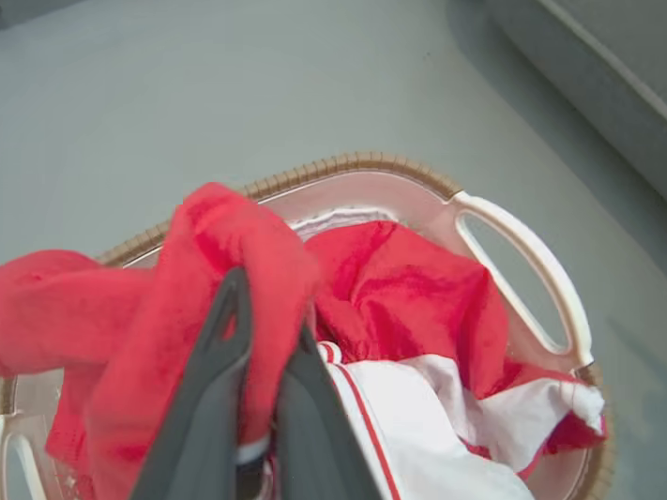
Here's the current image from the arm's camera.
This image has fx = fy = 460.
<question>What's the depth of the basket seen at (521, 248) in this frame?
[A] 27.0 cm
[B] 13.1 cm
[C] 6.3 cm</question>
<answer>A</answer>
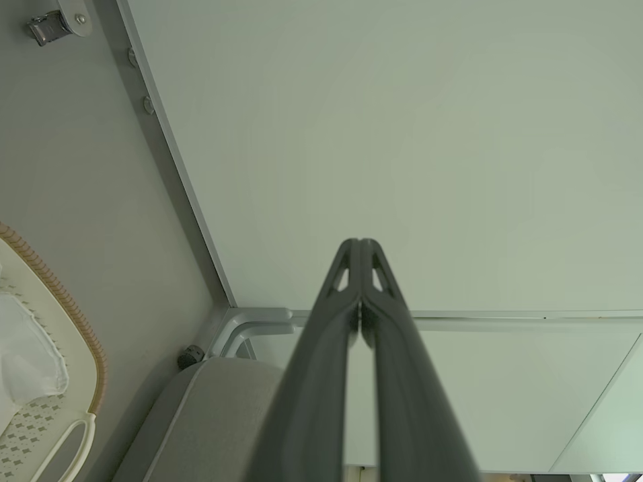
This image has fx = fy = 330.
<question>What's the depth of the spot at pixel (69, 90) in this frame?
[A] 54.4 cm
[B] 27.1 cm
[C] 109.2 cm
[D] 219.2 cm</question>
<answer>A</answer>
